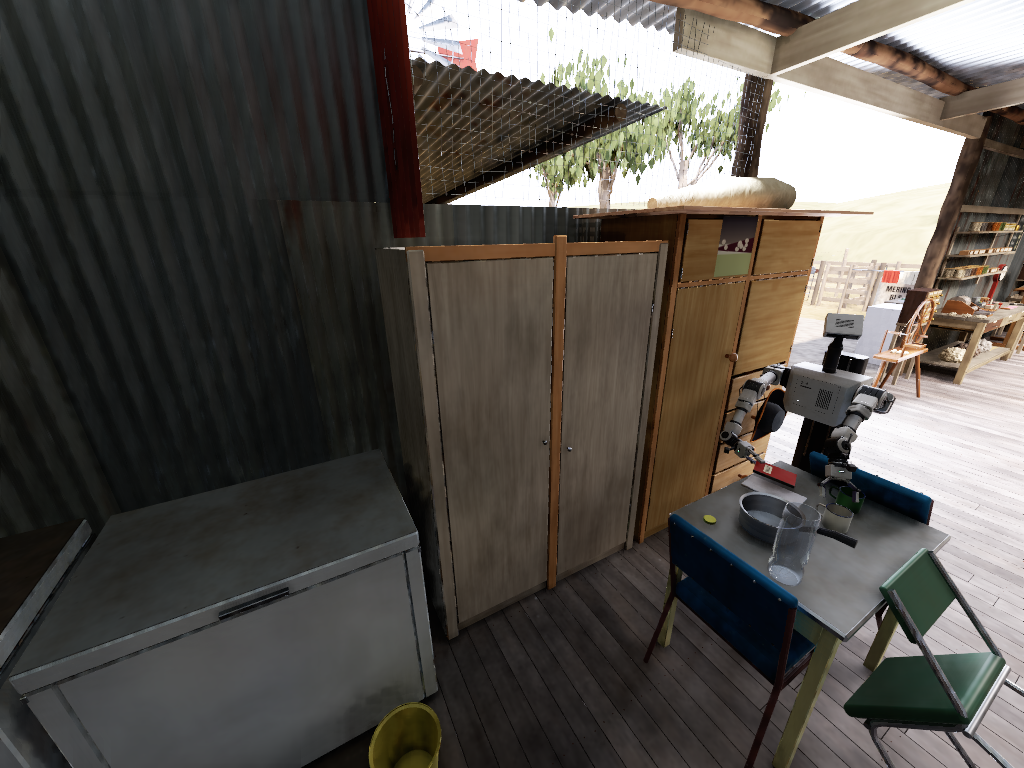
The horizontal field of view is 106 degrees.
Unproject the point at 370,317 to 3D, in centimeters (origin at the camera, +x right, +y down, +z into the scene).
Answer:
(-68.0, -32.0, 185.8)

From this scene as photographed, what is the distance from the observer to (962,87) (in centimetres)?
362.5

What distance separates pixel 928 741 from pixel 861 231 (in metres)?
33.260

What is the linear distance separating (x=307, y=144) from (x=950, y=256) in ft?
24.152

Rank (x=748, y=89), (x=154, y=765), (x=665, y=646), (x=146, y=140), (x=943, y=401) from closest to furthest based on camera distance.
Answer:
1. (x=154, y=765)
2. (x=146, y=140)
3. (x=665, y=646)
4. (x=748, y=89)
5. (x=943, y=401)

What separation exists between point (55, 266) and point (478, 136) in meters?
2.389

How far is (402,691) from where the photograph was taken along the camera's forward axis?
1.602 m

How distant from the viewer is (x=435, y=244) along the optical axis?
1.899 meters

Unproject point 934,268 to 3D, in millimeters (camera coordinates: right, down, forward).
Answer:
(5391, -1474, 4930)

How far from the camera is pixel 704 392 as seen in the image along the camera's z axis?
2367mm

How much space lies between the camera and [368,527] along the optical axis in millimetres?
1412

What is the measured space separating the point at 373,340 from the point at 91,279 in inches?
38.46

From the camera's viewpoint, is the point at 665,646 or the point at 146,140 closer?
the point at 146,140

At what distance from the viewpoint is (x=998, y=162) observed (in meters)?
5.030

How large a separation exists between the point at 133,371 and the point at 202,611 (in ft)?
3.244

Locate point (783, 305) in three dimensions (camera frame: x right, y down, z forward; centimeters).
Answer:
(174.4, -50.4, 248.2)

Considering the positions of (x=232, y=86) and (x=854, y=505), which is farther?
(x=854, y=505)

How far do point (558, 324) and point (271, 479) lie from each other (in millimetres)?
1437

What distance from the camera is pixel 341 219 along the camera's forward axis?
1.685m

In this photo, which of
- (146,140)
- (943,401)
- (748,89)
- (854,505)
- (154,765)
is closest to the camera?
(154,765)

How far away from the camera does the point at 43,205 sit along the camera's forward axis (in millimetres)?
1266

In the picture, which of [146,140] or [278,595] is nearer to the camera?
[278,595]

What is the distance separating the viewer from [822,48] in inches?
90.86
